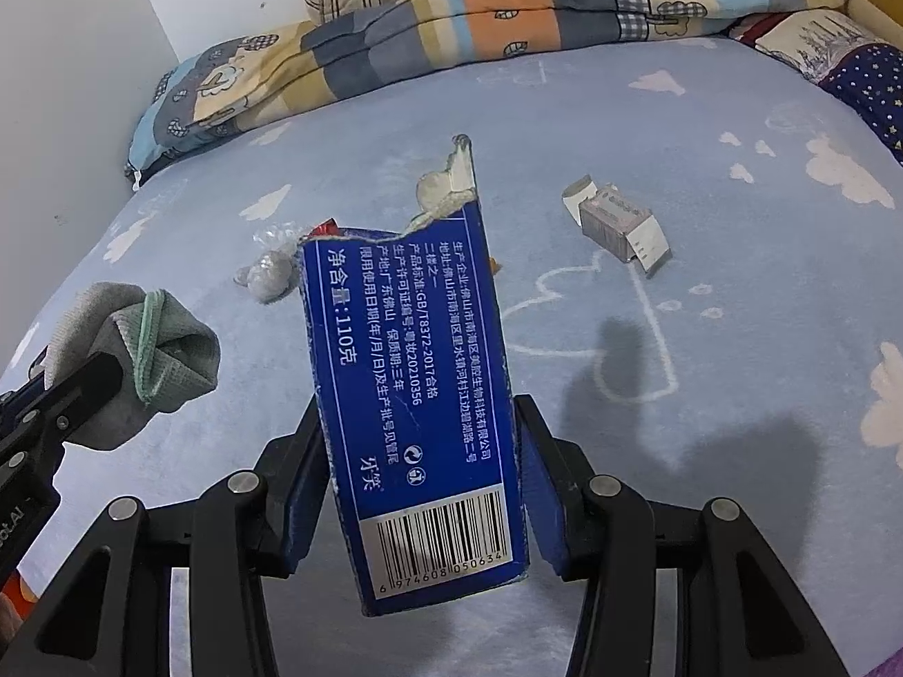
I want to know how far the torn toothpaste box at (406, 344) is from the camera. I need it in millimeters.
Somewhere near 91 millimeters.
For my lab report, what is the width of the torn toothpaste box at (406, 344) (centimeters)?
Close to 4.3 centimeters.
